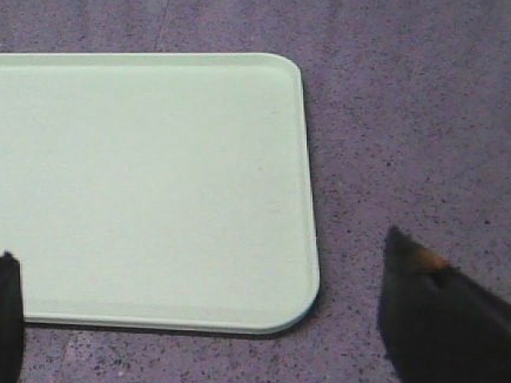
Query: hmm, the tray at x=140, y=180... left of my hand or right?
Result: Should be left.
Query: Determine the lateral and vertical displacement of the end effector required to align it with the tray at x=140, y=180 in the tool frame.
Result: It's 3.6 cm left and 10.0 cm down in the gripper's frame.
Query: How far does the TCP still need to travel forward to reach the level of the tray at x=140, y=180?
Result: Estimated 26.0 cm.
